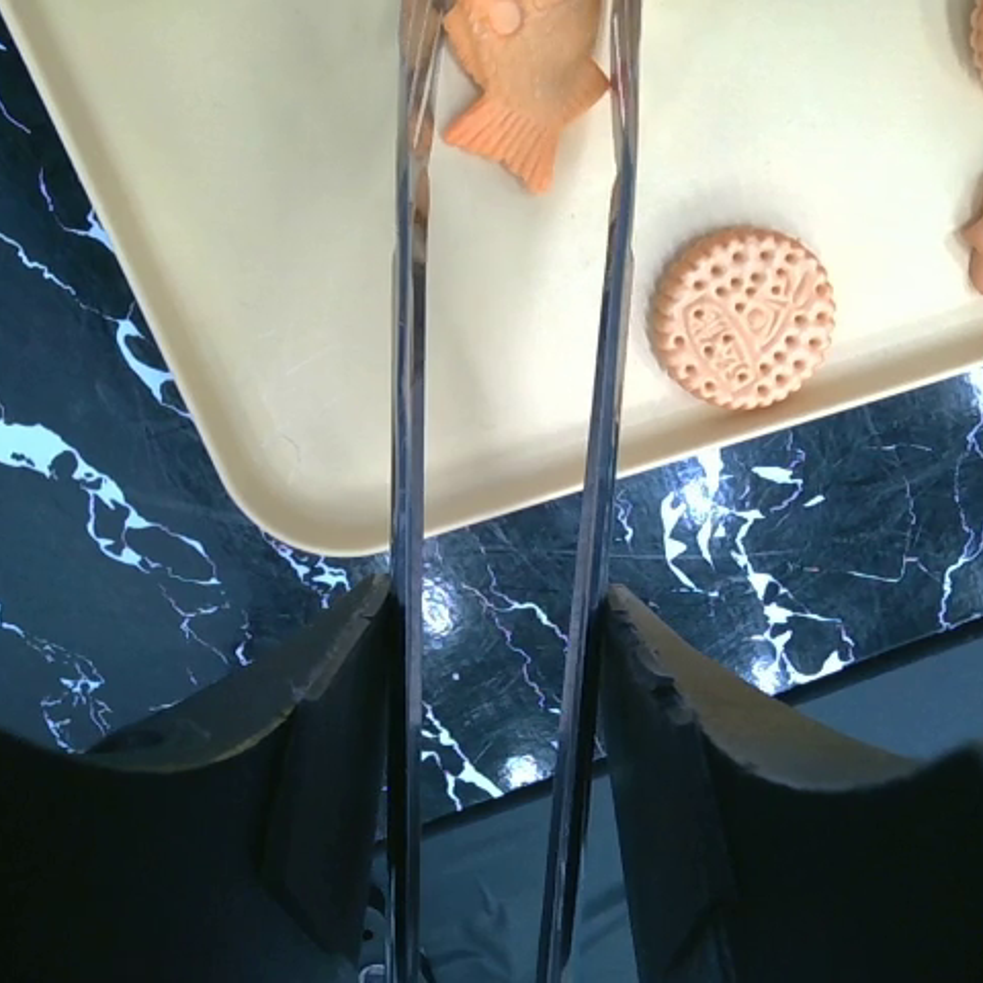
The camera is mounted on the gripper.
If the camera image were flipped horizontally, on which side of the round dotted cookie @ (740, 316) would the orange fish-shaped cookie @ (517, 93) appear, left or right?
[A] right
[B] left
A
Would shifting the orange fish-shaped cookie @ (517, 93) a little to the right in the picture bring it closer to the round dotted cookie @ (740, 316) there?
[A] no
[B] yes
B
